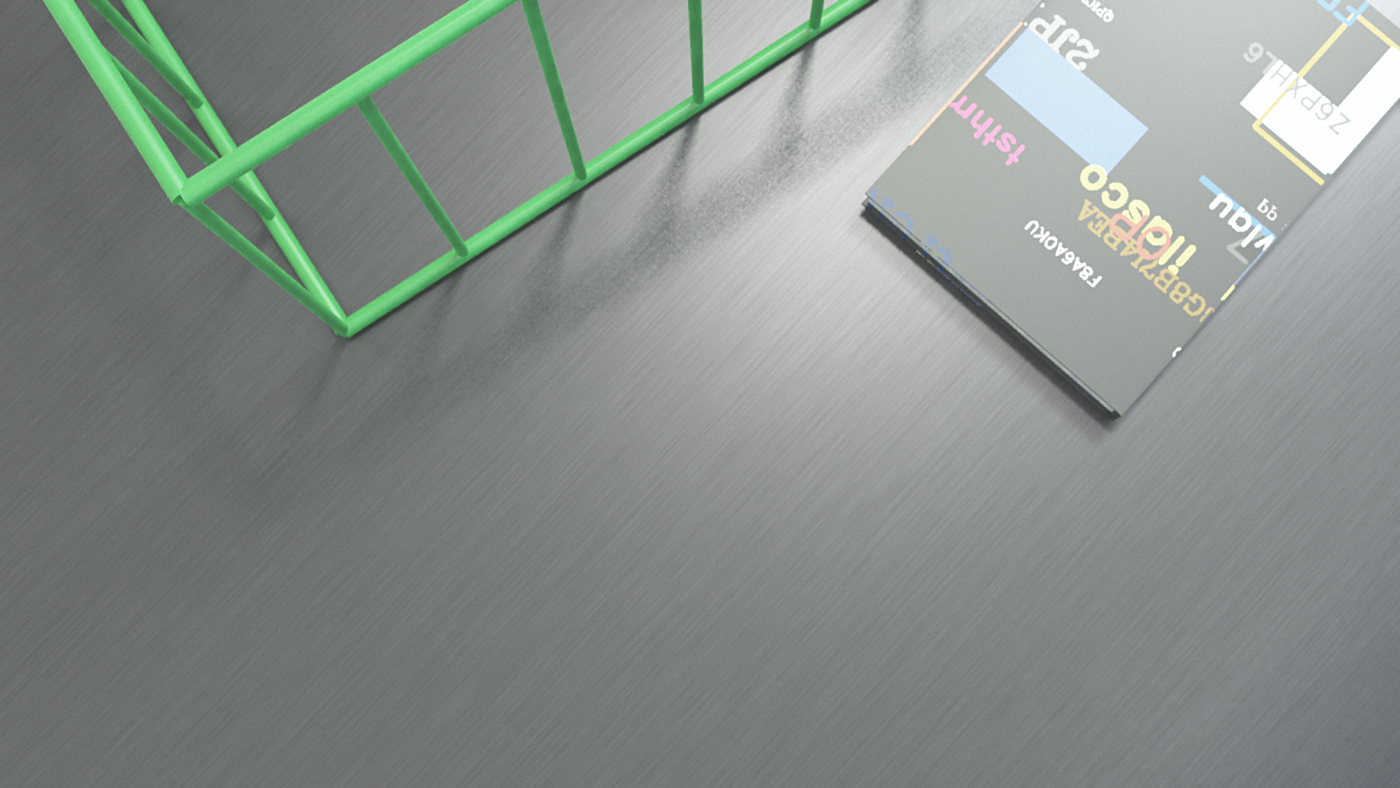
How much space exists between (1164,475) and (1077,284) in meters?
0.075

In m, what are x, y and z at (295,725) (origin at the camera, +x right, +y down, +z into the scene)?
(-0.142, 0.117, 0.606)

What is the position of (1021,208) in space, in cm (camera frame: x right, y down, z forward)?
(11.5, -6.6, 61.4)

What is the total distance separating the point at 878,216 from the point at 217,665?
28.6 cm

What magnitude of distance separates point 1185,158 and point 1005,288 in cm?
8.1

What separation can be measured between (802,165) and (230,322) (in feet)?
0.710

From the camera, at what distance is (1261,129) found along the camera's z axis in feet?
2.024

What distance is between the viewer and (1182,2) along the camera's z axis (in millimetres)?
624

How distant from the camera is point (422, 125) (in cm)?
63.6

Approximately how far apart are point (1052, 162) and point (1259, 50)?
8.6 cm

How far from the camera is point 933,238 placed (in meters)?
0.613

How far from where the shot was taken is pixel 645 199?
0.631 metres

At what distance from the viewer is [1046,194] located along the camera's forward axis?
615 millimetres

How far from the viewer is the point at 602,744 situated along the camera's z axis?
0.604 metres

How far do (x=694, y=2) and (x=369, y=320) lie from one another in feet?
0.576

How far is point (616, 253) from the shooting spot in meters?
0.629

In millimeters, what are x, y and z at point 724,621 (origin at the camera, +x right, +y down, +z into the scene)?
(9, 80, 609)

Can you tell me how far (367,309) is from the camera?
61.9 centimetres
